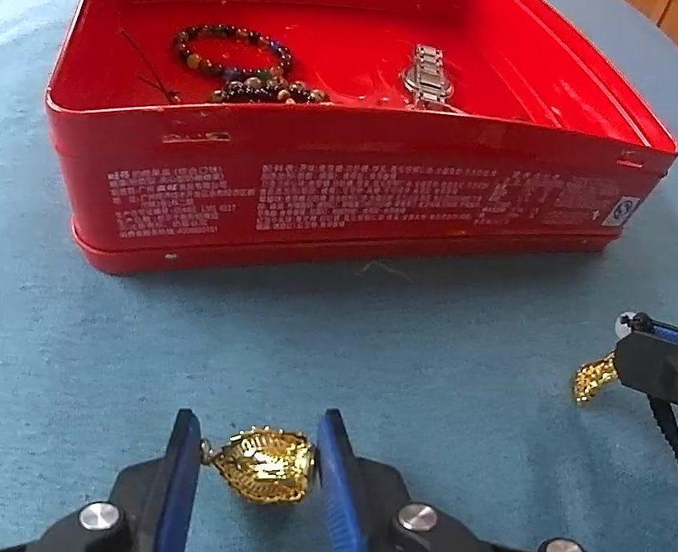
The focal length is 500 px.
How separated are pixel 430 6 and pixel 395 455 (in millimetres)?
323

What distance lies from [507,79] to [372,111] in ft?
0.72

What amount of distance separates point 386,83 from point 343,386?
0.18 m

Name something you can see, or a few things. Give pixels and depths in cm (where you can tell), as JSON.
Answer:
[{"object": "metal watch band", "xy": [429, 73]}, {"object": "gold charm", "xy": [594, 378], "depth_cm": 16.6}, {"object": "gold filigree pendant", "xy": [266, 467], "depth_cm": 11.3}, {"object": "open red tin", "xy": [337, 125], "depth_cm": 13.4}]

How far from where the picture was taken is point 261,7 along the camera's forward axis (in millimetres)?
297

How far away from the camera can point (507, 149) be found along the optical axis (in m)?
0.16

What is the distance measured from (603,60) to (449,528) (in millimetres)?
247

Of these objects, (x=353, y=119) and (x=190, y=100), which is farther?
(x=190, y=100)

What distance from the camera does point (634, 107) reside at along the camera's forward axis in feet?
0.68

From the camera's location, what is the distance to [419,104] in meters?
0.25

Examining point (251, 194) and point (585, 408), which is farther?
point (585, 408)

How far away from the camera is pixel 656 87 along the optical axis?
42.6 cm

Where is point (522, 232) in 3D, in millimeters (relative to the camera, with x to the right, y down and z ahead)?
(79, -19, 200)

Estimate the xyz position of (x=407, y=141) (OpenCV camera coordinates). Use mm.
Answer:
(21, -40, 144)

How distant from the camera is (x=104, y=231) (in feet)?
0.47

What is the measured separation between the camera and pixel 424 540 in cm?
7.2

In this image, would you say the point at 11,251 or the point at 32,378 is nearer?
the point at 32,378

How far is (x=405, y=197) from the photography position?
0.17 metres
